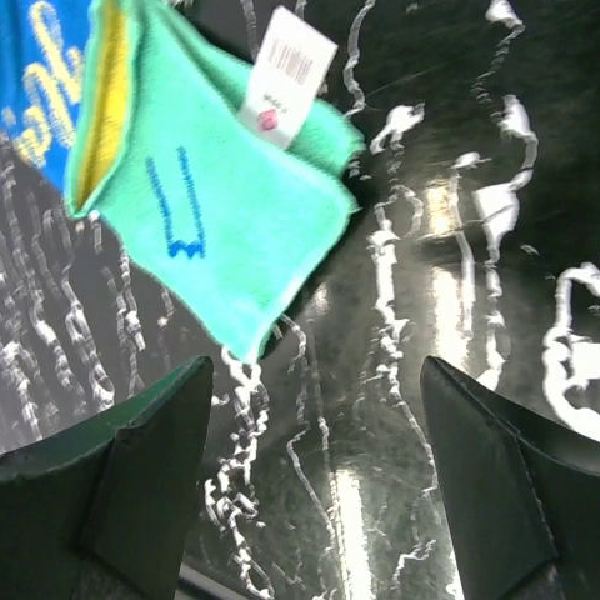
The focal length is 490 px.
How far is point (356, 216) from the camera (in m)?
0.20
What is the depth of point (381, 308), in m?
0.21
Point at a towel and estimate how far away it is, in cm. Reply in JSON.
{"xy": [231, 218], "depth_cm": 23.5}
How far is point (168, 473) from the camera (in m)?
0.11
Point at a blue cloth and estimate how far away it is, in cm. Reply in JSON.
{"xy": [9, 53], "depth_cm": 28.2}
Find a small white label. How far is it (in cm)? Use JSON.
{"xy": [295, 55], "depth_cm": 19.6}
